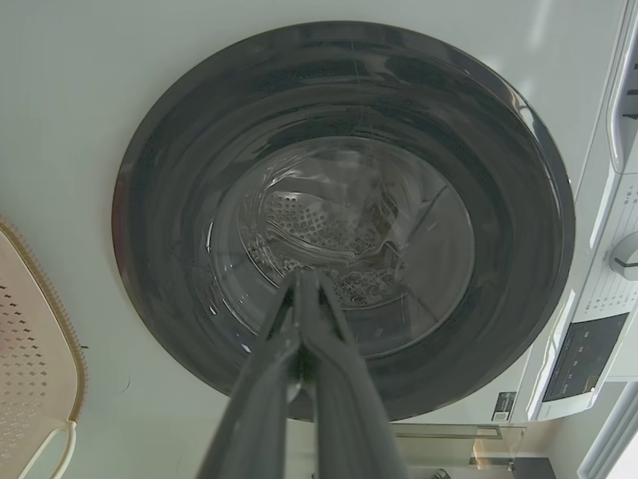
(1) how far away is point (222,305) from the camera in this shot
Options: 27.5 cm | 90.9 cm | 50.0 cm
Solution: 50.0 cm
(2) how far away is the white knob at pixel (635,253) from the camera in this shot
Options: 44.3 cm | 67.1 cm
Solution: 44.3 cm
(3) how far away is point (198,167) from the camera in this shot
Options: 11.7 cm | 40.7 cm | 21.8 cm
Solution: 40.7 cm
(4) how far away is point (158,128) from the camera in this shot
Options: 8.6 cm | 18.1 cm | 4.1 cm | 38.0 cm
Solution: 38.0 cm
